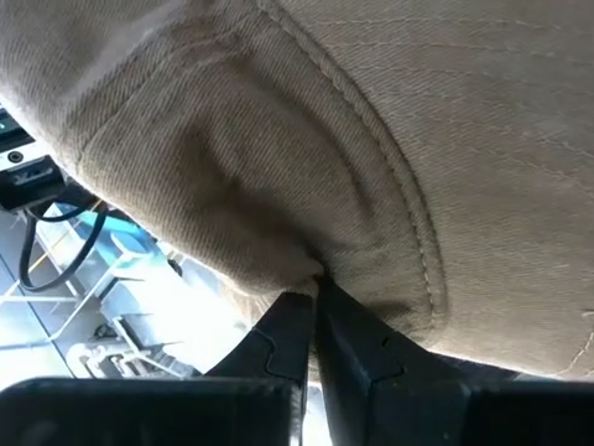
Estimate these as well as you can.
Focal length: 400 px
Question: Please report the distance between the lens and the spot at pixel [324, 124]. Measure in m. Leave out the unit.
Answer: 0.10

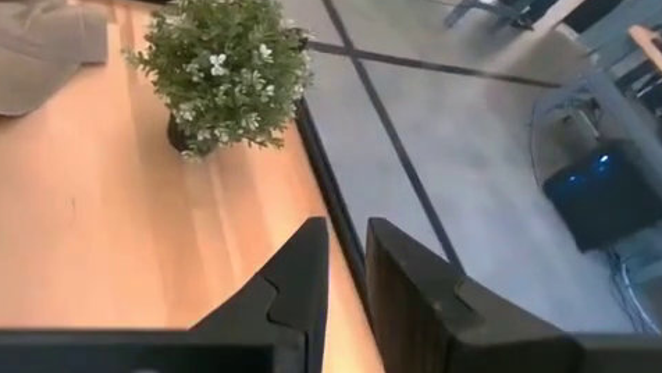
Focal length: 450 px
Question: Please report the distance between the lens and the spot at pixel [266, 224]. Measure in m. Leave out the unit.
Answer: 0.57

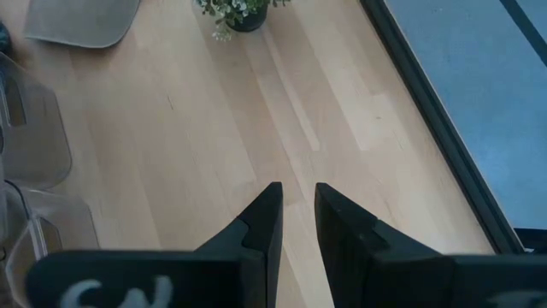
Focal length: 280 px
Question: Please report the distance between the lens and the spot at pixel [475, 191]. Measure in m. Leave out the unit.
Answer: 0.35

